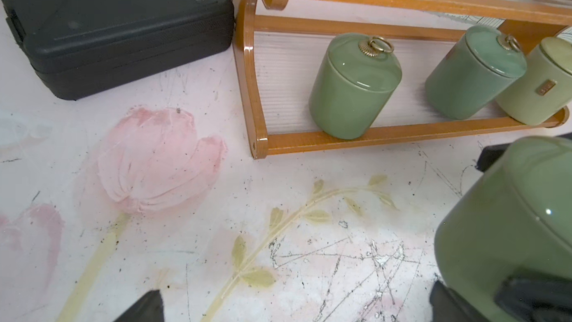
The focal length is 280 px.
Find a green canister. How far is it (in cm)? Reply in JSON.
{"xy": [358, 77], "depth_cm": 24.2}
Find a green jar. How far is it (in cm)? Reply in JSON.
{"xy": [556, 213], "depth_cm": 10.5}
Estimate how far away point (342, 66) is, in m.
0.24
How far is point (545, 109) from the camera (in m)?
0.38
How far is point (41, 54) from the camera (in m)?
0.22
